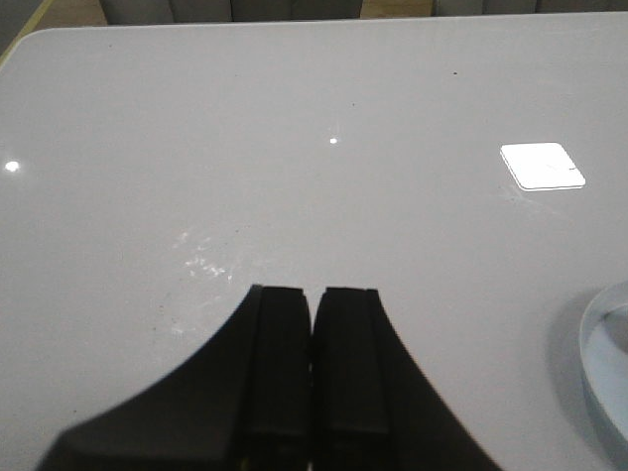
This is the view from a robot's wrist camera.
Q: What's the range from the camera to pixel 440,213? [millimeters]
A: 479mm.
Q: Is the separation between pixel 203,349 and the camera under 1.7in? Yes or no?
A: No.
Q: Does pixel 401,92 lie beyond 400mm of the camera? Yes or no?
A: Yes.
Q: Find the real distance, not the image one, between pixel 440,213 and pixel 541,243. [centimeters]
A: 9.3cm.
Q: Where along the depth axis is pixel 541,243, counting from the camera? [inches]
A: 17.8in.
